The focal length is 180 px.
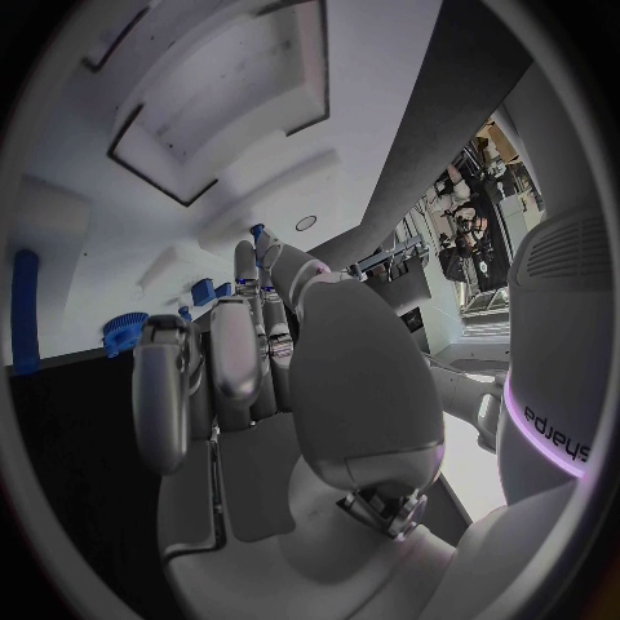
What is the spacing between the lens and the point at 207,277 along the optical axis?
16.1 cm

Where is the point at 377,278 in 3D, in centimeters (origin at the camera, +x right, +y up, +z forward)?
(62.1, 21.3, 140.6)

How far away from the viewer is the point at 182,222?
0.294 feet

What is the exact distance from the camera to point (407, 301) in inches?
52.60

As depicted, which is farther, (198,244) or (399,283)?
(399,283)

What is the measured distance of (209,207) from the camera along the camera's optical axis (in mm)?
93

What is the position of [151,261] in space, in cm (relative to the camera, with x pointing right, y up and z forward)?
(-11.6, 2.9, 9.9)

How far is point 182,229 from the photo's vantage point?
9.4cm

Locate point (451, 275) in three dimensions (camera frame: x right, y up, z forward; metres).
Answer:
(2.344, 0.431, 2.187)

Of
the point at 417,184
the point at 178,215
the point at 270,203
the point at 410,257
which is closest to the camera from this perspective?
the point at 178,215

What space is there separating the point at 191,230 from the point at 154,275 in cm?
5.5

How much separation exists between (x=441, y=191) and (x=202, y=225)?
267.9cm

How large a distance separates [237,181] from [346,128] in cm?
6.9

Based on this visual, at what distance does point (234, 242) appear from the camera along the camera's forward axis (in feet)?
0.444

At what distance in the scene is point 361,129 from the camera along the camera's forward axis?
8.3cm

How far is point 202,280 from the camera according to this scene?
0.521 ft

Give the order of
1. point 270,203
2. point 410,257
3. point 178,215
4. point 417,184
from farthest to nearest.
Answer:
point 410,257 → point 417,184 → point 270,203 → point 178,215

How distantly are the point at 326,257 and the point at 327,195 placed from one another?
0.232m

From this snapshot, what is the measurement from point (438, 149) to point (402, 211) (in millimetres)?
156

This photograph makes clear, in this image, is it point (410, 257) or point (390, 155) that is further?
point (410, 257)

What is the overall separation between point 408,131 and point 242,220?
14.3 centimetres

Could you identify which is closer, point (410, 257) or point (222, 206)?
point (222, 206)

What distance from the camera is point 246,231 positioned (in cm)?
12.9
